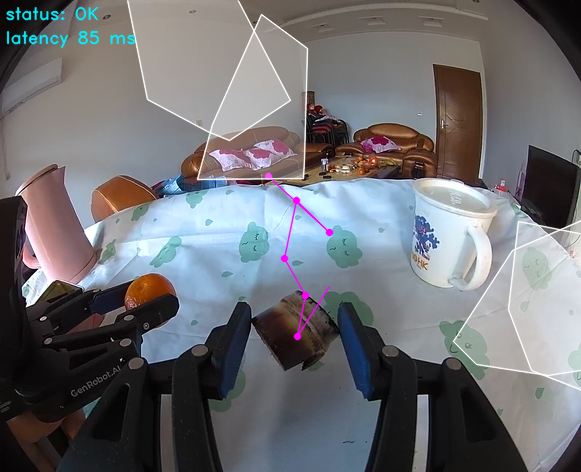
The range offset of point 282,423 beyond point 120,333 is 0.023 m.
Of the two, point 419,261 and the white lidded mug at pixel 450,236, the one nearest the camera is the white lidded mug at pixel 450,236.
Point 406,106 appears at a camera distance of 2.891 m.
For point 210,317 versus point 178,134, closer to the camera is point 210,317.
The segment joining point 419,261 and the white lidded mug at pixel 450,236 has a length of 0.052 m.
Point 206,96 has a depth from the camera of 2.297 m.
